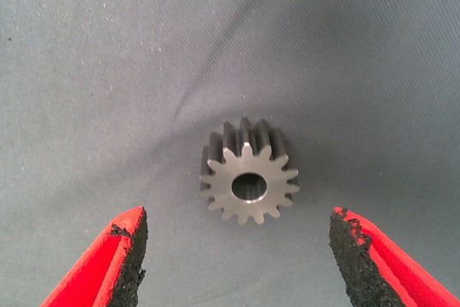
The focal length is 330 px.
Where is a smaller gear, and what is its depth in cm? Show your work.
Pixel: (249, 183)
Edge pixels: (249, 121), (249, 217)
Span in the image = 217 - 121 = 96 px
Real span: about 4.3 cm
Distance = focal length * real span / span in the image = 330 * 4.3 / 96 = 14.8 cm
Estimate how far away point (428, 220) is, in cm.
17.5
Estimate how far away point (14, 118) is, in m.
0.155
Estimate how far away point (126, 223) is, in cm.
8.3
